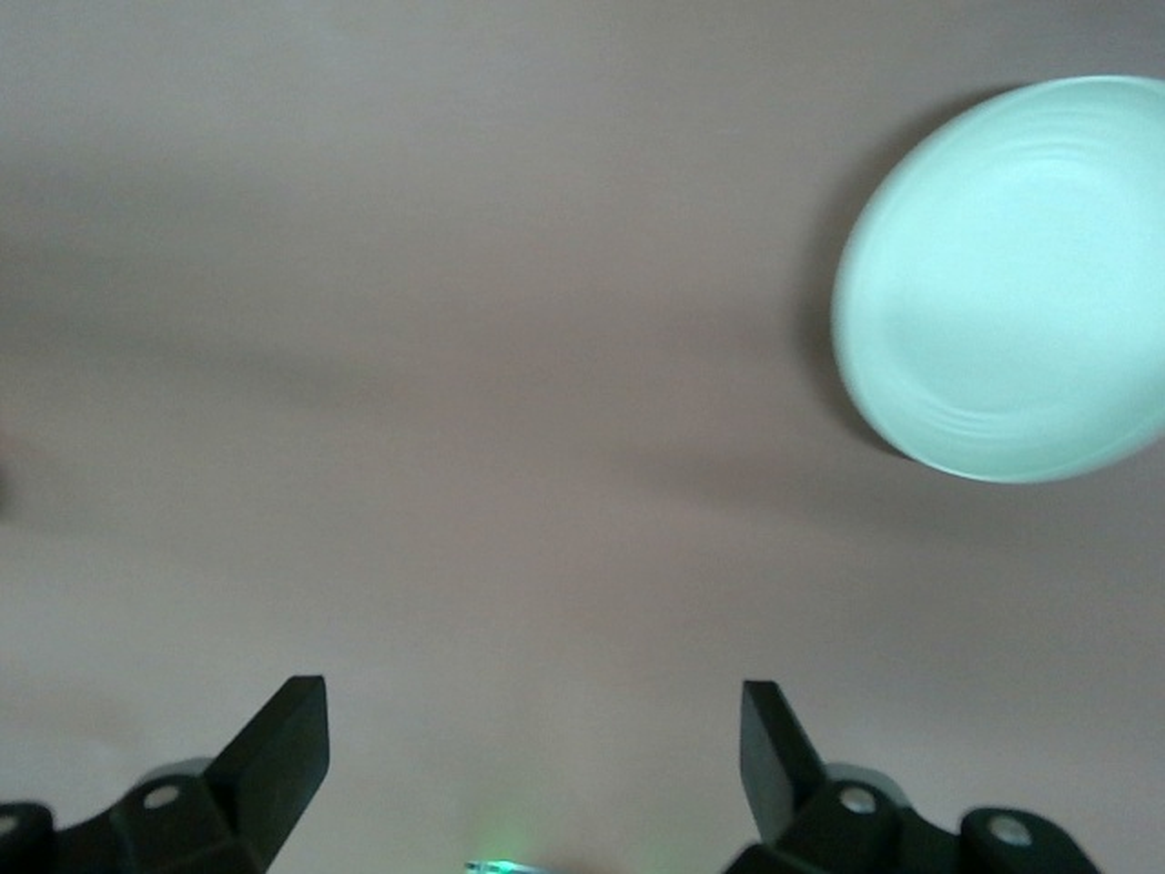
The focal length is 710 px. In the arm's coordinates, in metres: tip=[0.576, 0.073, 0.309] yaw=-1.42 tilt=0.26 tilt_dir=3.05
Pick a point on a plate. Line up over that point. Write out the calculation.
Plate: pixel (1002, 290)
Spot straight below the gripper: (595, 360)
Gap right in the picture: about 0.241 m
Gap up in the picture: about 0.046 m
Picture right, in the arm's axes = (cos(yaw), sin(yaw)) = (cos(-1.42), sin(-1.42)) = (0.150, -0.989)
Picture up, in the arm's axes = (-sin(yaw), cos(yaw)) = (0.989, 0.150)
Move = gap right * picture right + gap up * picture up = 0.241 * (0.150, -0.989) + 0.046 * (0.989, 0.150) = (0.082, -0.231) m
Goal = tip + move = (0.576, 0.073) + (0.082, -0.231) = (0.658, -0.158) m
Distance to move = sqrt(0.082^2 + (-0.231)^2) = 0.245 m
Lined up already (within 0.02 m)? 0.245 >= 0.02, so no
